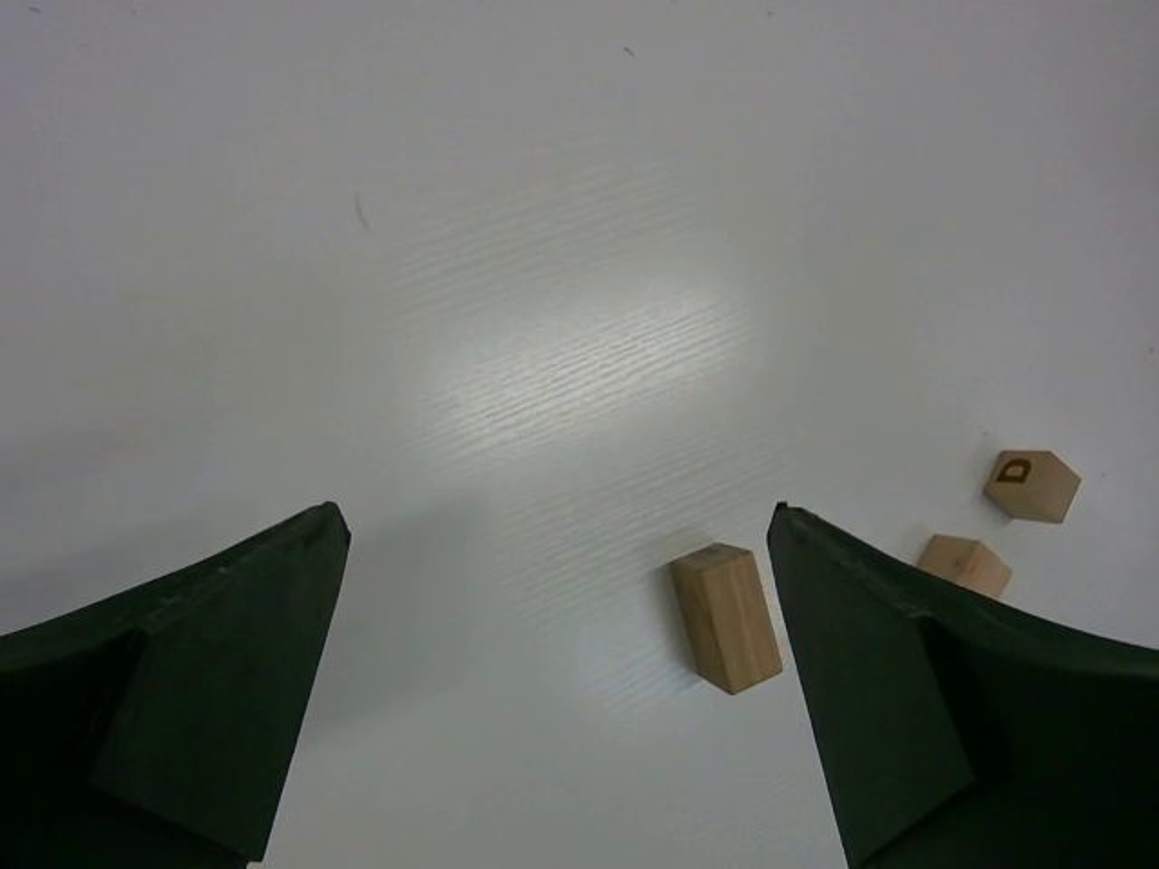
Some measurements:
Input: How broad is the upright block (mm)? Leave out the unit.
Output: 39
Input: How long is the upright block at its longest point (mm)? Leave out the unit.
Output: 65
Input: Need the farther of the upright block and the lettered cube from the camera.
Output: lettered cube
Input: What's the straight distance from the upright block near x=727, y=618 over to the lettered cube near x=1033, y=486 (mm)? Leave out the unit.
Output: 197
